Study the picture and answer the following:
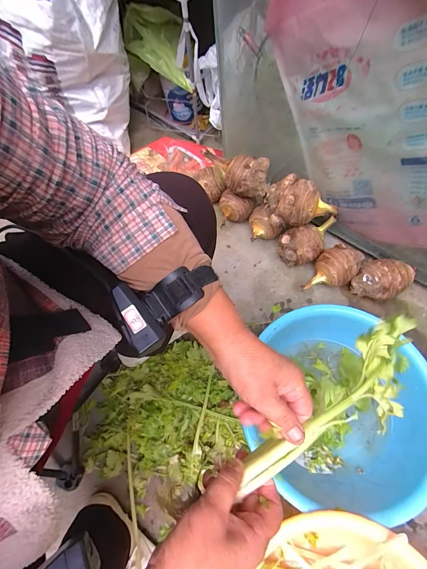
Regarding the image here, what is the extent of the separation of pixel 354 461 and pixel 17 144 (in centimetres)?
74.4

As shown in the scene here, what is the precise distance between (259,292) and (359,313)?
0.248 meters

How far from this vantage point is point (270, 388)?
0.251 m

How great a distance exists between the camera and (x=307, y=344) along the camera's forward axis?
0.666 metres

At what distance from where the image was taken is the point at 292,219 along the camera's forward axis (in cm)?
67.2

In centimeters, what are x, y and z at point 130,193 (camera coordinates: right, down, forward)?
(-7.9, -8.6, 26.1)

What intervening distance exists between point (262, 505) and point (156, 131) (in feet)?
3.650

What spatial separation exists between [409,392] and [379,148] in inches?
19.15

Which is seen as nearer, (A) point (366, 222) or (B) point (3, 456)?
(B) point (3, 456)

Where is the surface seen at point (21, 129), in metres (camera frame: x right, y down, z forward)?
(-0.126, -0.102, 0.183)

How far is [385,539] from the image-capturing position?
16.35 inches

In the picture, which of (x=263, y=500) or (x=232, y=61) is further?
(x=232, y=61)

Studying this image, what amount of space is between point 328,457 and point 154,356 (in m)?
0.435

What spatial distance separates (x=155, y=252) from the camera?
0.263 meters

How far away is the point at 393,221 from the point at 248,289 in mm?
371

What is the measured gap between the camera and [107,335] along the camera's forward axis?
0.321 m

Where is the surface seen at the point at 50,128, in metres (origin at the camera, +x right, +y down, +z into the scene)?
(-0.119, -0.114, 0.204)

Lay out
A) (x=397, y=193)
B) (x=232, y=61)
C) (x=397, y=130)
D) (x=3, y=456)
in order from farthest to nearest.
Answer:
(x=232, y=61) > (x=397, y=193) > (x=397, y=130) > (x=3, y=456)

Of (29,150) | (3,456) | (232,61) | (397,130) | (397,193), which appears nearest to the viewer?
(29,150)

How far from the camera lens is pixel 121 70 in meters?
0.777

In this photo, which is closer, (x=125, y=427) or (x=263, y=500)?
(x=263, y=500)

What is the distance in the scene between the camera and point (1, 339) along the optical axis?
0.197 m

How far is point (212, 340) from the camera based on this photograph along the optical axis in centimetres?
26.4
